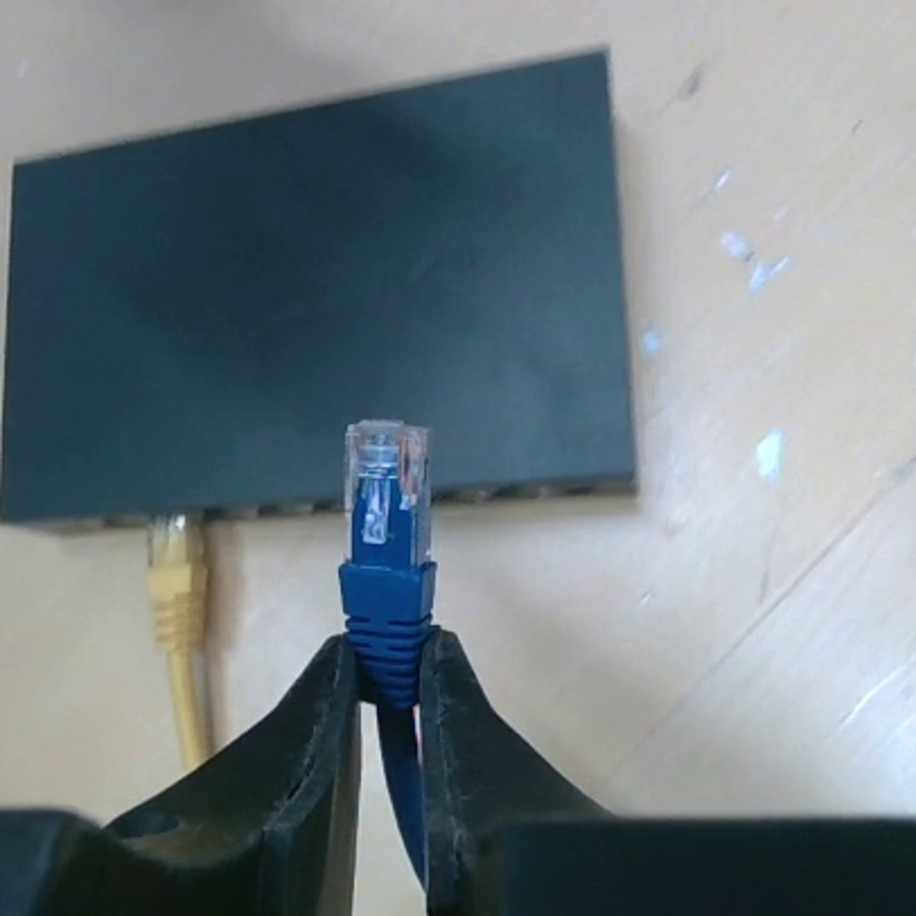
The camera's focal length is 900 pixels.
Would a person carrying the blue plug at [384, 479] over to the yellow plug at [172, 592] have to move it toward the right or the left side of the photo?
Left
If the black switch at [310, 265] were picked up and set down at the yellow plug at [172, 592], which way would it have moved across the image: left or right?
Left
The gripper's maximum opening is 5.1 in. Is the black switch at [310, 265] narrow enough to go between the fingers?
Yes
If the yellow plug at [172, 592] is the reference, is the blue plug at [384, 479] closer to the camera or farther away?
Closer
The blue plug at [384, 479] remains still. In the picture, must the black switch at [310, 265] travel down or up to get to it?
Down
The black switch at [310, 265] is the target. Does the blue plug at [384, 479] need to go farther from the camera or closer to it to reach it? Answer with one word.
Farther
